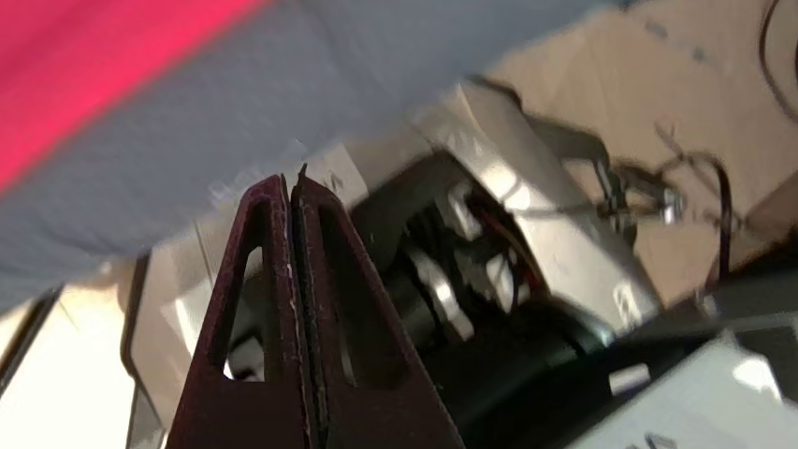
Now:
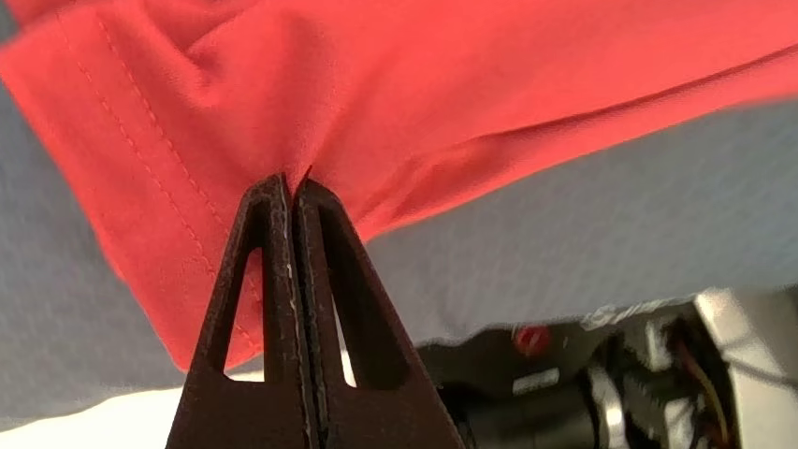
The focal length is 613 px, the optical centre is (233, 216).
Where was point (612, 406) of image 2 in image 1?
[440, 283]
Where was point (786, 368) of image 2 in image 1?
[556, 199]
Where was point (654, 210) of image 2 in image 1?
[174, 84]
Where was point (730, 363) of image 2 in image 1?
[513, 212]
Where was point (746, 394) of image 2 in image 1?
[533, 234]
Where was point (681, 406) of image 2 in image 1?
[498, 262]
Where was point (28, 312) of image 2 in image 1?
out of view
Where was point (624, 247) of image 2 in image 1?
[174, 125]
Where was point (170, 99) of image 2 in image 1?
out of view
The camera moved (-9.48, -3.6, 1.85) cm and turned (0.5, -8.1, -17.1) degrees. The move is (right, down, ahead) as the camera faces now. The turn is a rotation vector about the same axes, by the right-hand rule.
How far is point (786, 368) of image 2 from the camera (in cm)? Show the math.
In image 1: (556, 199)
Lens distortion: too large to triangulate
Estimated depth ≈ 52.3 cm
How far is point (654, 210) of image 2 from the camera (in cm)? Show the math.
In image 1: (174, 84)
Lens distortion: small
With the camera's turn undone = (174, 84) rotated by (-0.5, 8.1, 17.1) degrees = (300, 91)
Parallax in x = 300 − 654 = -354 px
Pixels from centre = 300 − 233 = 67 px
Depth = (focal length × move right − pixels from centre × move ahead) / parallax = (613 × (-9.48) − 67 × 1.85) / (-354) = (-5811.24 − 123.95) / (-354) = -5935.19 / (-354) = 16.8 cm
